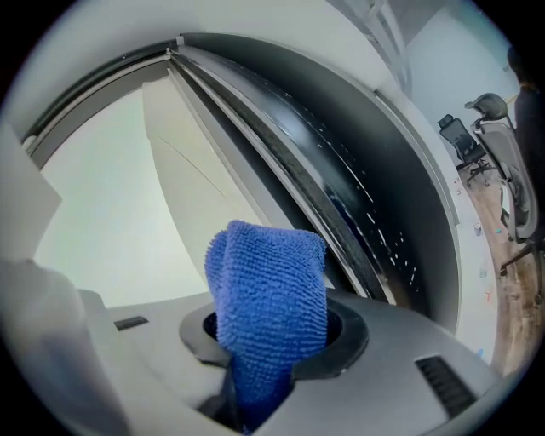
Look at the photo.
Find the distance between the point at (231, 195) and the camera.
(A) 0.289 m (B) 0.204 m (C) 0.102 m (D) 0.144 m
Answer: (D) 0.144 m
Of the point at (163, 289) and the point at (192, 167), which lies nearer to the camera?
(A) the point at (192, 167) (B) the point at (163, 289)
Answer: (B) the point at (163, 289)
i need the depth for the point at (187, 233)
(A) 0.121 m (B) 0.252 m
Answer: (A) 0.121 m
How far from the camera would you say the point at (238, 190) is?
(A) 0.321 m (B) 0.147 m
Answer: (B) 0.147 m
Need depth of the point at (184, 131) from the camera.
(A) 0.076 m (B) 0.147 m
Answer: (B) 0.147 m
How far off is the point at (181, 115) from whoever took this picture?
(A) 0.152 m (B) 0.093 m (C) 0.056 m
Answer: (A) 0.152 m
